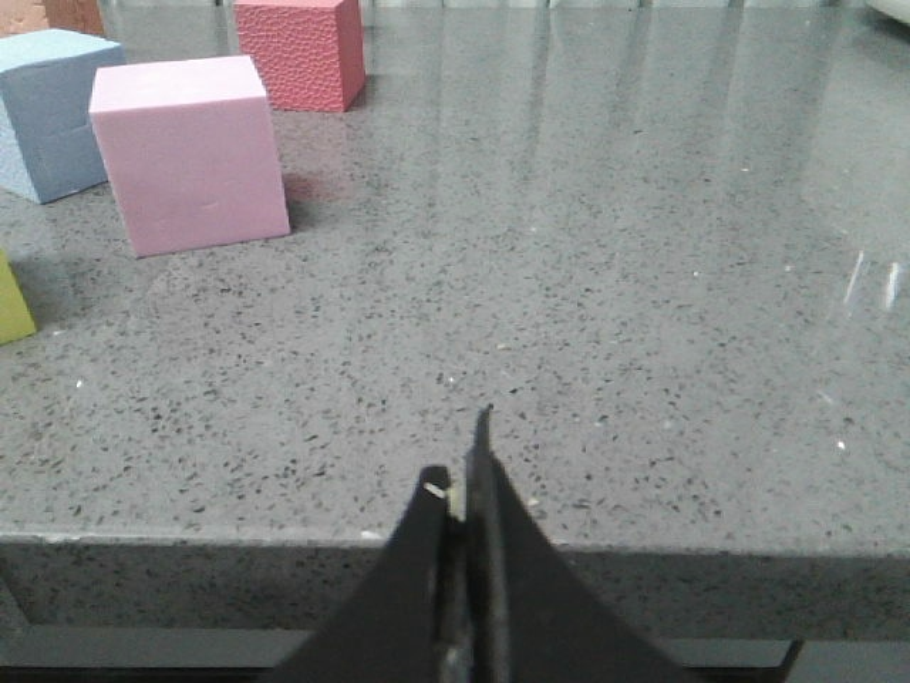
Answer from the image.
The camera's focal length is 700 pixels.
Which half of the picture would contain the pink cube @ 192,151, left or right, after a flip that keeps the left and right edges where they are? left
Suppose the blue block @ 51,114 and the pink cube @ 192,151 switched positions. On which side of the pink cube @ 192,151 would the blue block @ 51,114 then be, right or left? right
